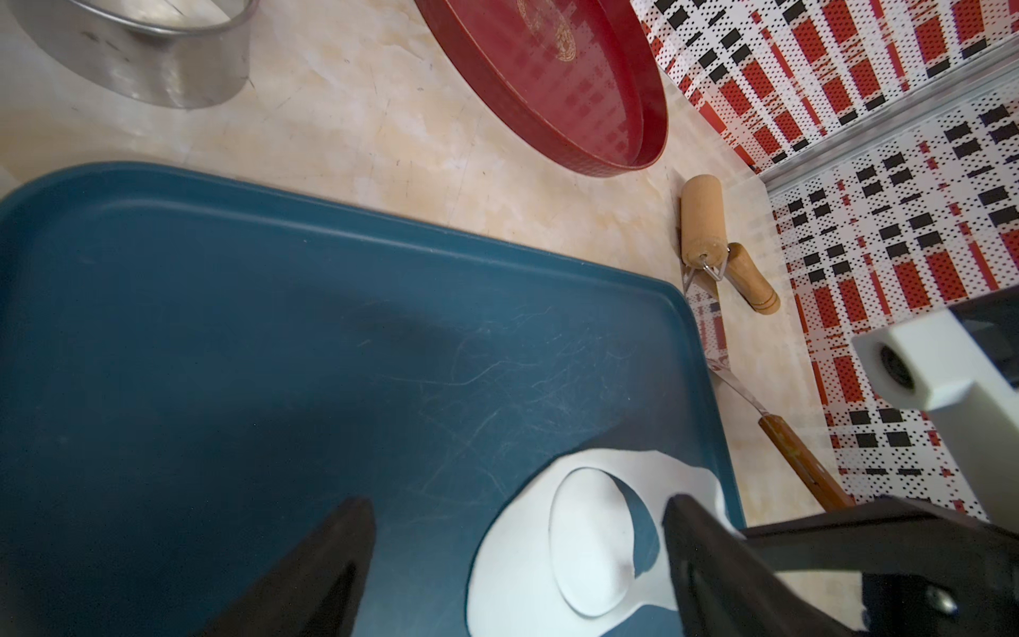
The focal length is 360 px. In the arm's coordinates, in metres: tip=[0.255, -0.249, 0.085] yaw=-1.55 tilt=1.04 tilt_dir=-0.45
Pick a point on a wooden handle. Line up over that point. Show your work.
Wooden handle: at (815, 476)
Where the gripper would land: (415, 504)
Gap right in the image ≈ 0.275 m
Gap up in the image ≈ 0.010 m
Image right, in the arm's axes = (cos(yaw), sin(yaw)) = (cos(-1.55), sin(-1.55)) = (0.021, -1.000)
Image up, in the arm's axes = (-sin(yaw), cos(yaw)) = (1.000, 0.021)
Move = gap right × image right + gap up × image up = 0.275 × (0.021, -1.000) + 0.010 × (1.000, 0.021) = (0.016, -0.275) m
New position = tip + move = (0.255, -0.249) + (0.016, -0.275) = (0.271, -0.524) m
Distance to move = √(0.016² + (-0.275)²) = 0.275 m
Lined up to begin with (within 0.02 m)? 0.275 ≥ 0.02, so no
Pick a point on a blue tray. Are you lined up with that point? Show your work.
Blue tray: at (263, 352)
Where the gripper would land: (415, 504)
Gap right in the image ≈ -0.062 m
Gap up in the image ≈ 0.047 m
Image right, in the arm's axes = (cos(yaw), sin(yaw)) = (cos(-1.55), sin(-1.55)) = (0.021, -1.000)
Image up, in the arm's axes = (-sin(yaw), cos(yaw)) = (1.000, 0.021)
Move = gap right × image right + gap up × image up = -0.062 × (0.021, -1.000) + 0.047 × (1.000, 0.021) = (0.046, 0.063) m
New position = tip + move = (0.255, -0.249) + (0.046, 0.063) = (0.301, -0.186) m
Distance to move = √(0.046² + 0.063²) = 0.078 m
Lined up (within 0.02 m)? 0.078 ≥ 0.02, so no
